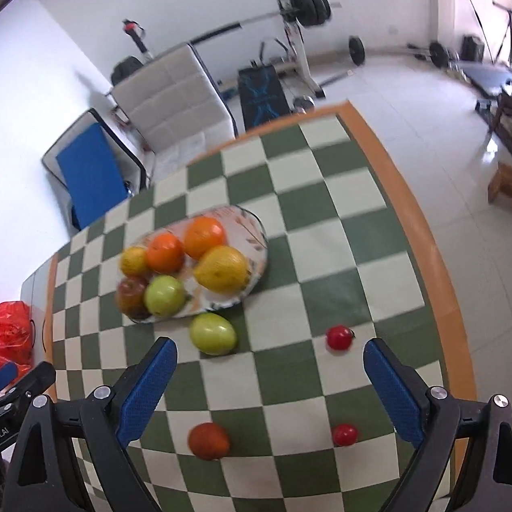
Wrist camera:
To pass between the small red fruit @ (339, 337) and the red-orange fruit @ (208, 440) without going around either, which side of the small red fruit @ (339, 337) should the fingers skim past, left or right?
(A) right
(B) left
(B) left
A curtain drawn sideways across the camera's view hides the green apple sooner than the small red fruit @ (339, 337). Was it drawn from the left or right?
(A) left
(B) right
(A) left
